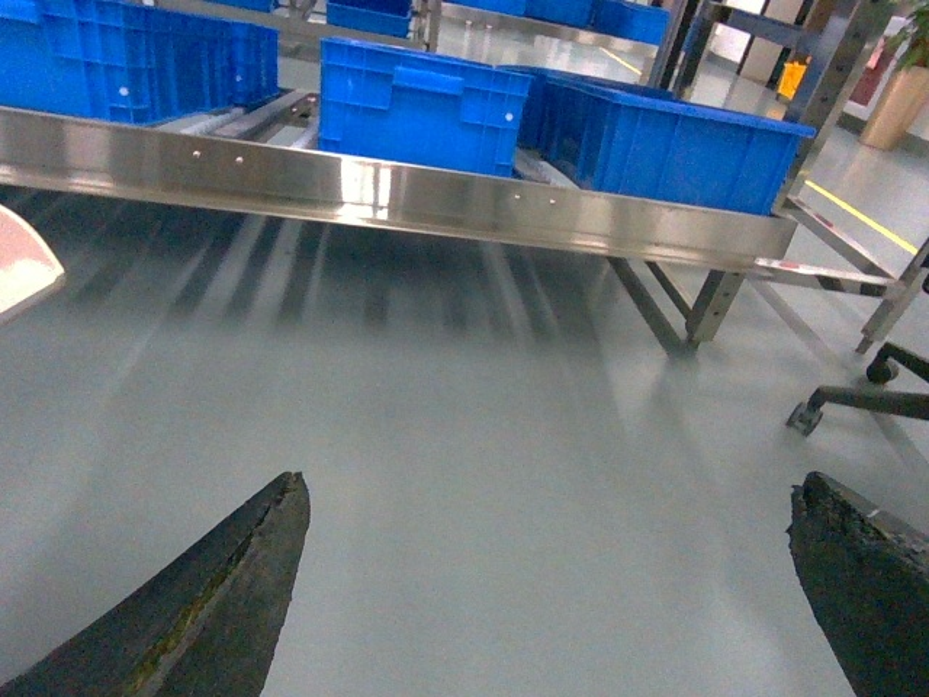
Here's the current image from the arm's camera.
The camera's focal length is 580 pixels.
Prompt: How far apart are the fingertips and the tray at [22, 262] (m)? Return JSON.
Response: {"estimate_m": 0.302}

